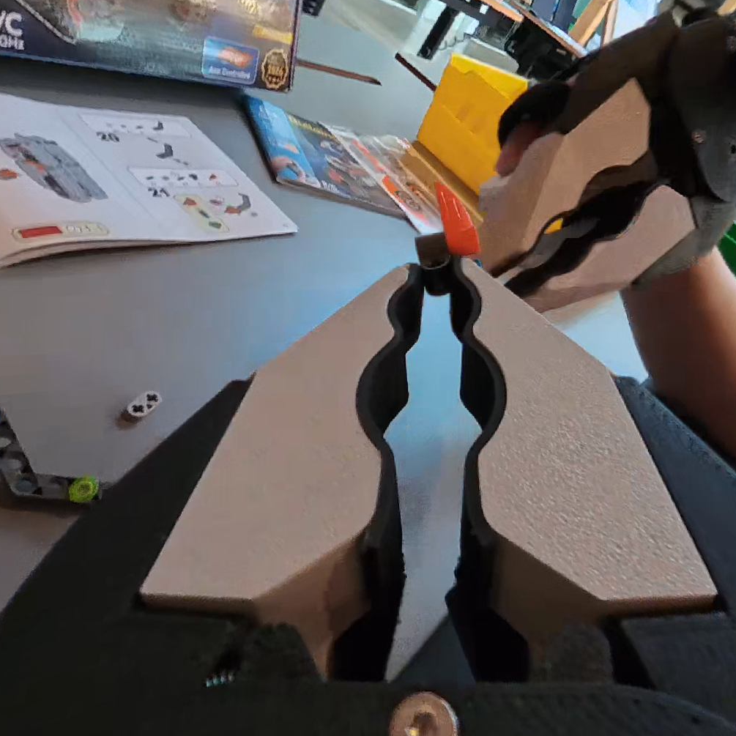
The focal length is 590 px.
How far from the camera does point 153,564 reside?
7.4cm

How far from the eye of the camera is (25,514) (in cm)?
20.6

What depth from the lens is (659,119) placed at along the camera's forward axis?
0.206m

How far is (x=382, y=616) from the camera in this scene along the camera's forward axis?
23.6 centimetres

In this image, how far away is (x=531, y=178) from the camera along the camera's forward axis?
0.190 meters

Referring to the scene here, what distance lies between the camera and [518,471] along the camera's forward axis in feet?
0.258

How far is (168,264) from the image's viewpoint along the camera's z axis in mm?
318

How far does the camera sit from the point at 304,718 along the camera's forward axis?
55 mm

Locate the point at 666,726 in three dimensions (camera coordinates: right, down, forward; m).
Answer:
(0.026, 0.030, 0.050)

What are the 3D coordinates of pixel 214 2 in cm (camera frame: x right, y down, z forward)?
(-10.5, -26.2, 41.5)

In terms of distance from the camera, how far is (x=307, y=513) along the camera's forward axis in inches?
3.03
